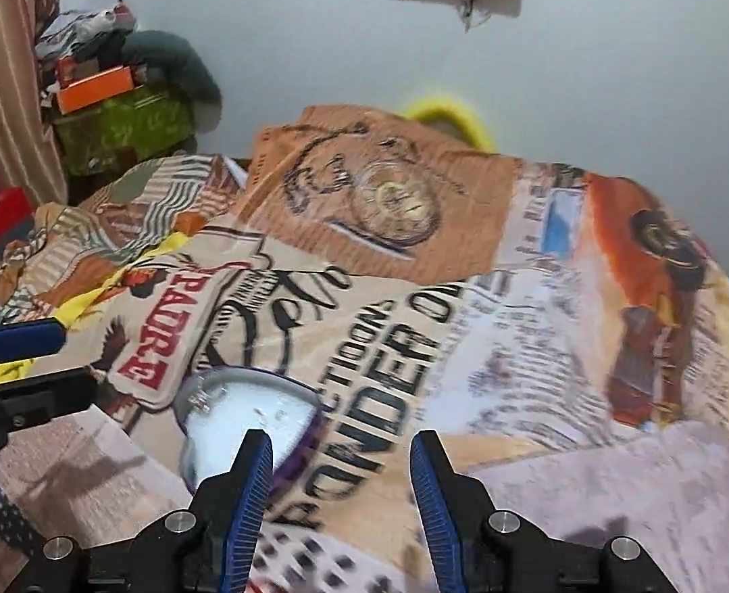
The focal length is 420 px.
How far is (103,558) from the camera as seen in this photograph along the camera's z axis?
0.059 metres

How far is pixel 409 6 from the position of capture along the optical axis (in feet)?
3.560

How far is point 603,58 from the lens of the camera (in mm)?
955

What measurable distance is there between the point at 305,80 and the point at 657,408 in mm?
1460

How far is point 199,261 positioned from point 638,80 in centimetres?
129.8

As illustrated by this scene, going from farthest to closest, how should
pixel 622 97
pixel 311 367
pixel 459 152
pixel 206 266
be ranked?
pixel 622 97 → pixel 459 152 → pixel 206 266 → pixel 311 367

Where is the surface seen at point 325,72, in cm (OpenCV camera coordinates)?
(-12.2, -79.5, 132.4)

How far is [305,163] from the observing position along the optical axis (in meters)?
0.559

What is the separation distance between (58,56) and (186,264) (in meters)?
1.576

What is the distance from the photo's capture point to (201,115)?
1.598 metres

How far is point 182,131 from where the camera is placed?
5.092 feet

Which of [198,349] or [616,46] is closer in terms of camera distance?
[198,349]

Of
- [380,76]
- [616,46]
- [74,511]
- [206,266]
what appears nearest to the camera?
[74,511]

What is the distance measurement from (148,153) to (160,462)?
4.932ft

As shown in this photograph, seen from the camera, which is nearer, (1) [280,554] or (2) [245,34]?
(1) [280,554]

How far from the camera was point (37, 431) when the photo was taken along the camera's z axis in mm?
243

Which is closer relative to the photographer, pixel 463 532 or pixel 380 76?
pixel 463 532

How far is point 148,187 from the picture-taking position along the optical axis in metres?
0.963

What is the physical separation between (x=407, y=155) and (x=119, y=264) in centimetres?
58.9

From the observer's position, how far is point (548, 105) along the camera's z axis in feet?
3.697

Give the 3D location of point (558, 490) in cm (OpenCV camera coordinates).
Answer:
(12.1, 11.4, 21.5)

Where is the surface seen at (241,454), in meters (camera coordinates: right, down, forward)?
(-0.032, 0.040, 0.099)

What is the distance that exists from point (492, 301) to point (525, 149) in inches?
42.73
